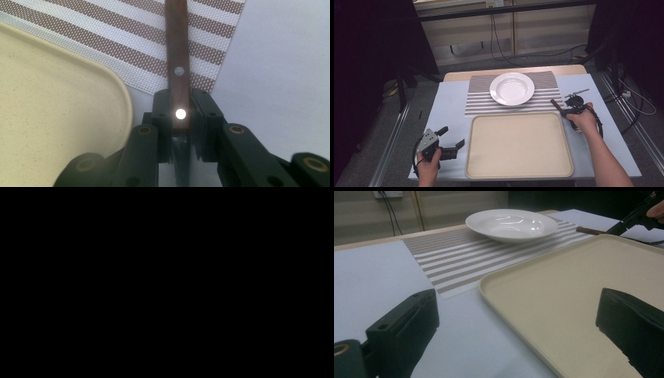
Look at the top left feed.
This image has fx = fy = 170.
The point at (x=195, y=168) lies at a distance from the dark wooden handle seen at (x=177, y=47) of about 6.5 centimeters.
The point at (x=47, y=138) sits 10.4 centimeters from the camera.
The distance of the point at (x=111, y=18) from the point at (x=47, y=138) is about 9.4 centimeters.
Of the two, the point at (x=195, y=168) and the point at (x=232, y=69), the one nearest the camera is the point at (x=195, y=168).
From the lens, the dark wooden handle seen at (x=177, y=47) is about 9.4 centimeters away.
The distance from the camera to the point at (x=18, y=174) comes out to 9.9 centimeters.
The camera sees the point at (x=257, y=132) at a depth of 10.2 centimeters.
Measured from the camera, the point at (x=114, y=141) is 10.1 centimeters away.
